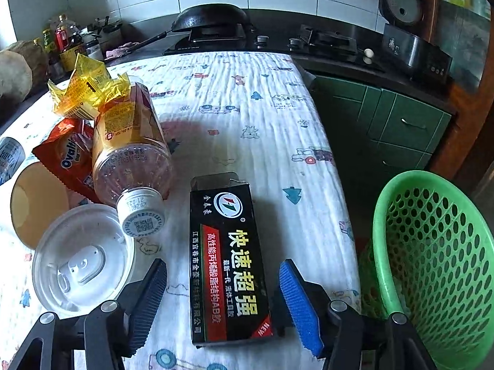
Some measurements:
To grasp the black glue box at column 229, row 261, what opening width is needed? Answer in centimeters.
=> 4.3
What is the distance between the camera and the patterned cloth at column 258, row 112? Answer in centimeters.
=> 26.7
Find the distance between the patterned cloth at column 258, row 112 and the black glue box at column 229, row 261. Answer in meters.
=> 0.211
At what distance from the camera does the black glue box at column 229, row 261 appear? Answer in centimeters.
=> 12.9
